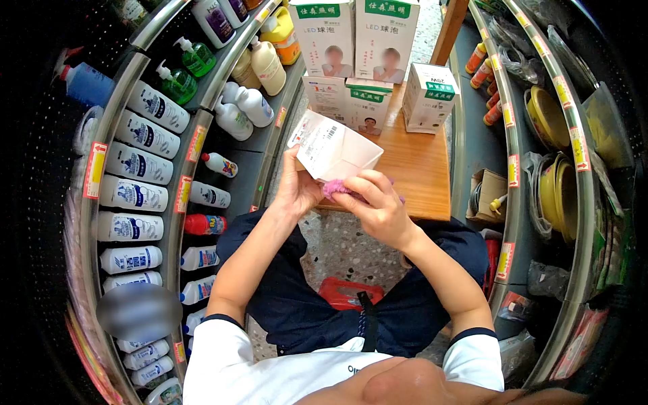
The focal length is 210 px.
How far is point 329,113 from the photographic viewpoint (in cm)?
43.5

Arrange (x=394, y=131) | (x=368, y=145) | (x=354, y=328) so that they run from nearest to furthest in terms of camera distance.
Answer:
(x=368, y=145), (x=354, y=328), (x=394, y=131)

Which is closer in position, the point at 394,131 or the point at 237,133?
the point at 394,131

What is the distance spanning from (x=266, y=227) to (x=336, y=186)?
5.54 inches

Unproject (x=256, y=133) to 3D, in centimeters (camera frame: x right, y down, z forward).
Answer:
(-32.9, -30.9, 80.4)

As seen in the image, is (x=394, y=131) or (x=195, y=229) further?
(x=195, y=229)

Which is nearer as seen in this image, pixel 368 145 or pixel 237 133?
pixel 368 145

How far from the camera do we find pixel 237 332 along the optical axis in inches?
9.04

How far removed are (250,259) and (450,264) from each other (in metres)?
0.34

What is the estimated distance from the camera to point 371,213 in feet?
0.87

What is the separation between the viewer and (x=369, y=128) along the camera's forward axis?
1.411ft

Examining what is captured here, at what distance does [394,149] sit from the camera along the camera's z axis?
1.491ft

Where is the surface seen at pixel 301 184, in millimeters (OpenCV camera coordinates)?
(-58, -37, 370)

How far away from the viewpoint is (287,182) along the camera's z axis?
32.5cm

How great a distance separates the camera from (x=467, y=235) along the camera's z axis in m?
0.36

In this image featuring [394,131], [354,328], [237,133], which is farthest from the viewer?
[237,133]

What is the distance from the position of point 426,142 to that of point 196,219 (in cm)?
72.0

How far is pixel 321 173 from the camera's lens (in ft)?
0.89

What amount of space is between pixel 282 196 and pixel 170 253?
38.3 centimetres

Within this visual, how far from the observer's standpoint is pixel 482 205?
586mm

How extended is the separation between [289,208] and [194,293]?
22.49 inches

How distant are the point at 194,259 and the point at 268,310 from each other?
1.145 feet

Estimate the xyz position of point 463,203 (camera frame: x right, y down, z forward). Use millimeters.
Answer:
(504, -9, 691)
